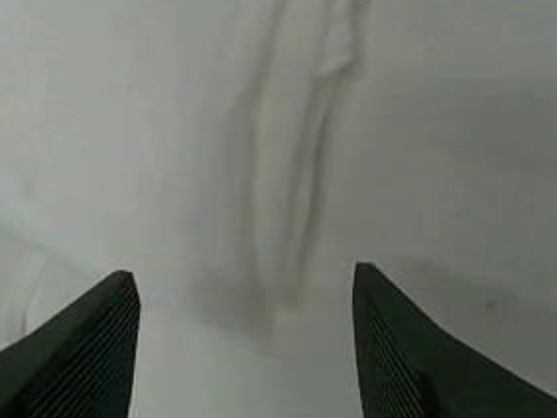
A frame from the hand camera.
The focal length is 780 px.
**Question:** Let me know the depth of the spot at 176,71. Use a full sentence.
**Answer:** Judging by eye, the spot at 176,71 is 0.20m from the camera.

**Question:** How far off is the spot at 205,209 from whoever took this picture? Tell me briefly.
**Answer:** The spot at 205,209 is at a depth of 0.20m.

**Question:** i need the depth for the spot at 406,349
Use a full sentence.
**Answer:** The distance from the camera to the spot at 406,349 is 0.10m.

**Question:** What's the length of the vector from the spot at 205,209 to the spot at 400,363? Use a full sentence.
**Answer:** Taking depth into account, the spot at 205,209 and the spot at 400,363 are 0.11m apart.

